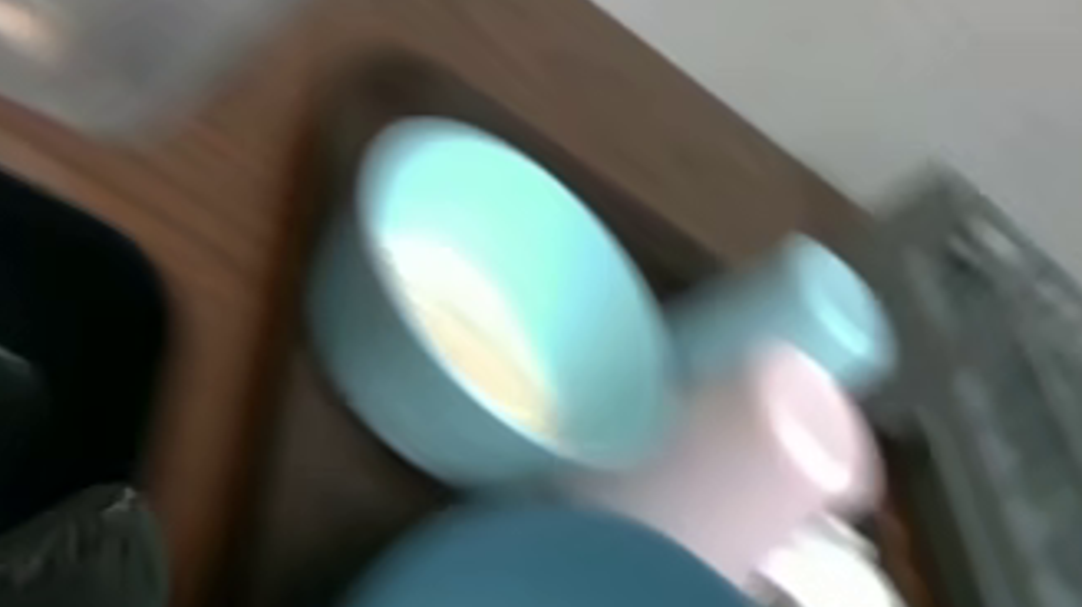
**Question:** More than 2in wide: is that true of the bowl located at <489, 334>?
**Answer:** Yes.

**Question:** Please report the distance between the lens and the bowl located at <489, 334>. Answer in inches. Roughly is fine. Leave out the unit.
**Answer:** 15

